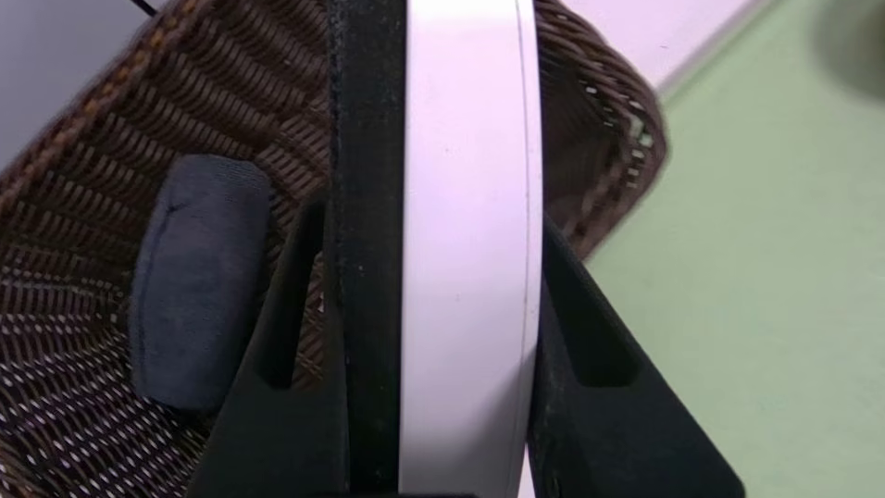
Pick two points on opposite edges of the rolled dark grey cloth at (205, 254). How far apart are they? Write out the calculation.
Actual size ≈ 12.3 cm
Opposite edges: (170, 408), (228, 158)
Apparent size = sqrt((228 - 170)^2 + (408 - 158)^2) = 257 px
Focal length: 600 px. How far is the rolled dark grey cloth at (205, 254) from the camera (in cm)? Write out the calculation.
Depth = focal length * actual size / apparent size = 600 * 12.3 / 257 = 28.7 cm
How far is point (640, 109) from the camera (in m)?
0.211
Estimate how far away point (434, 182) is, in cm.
7.6
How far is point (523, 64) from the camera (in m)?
0.079
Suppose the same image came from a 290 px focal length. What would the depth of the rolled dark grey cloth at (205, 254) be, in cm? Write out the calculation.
Depth = focal length * actual size / apparent size = 290 * 12.3 / 257 = 13.9 cm
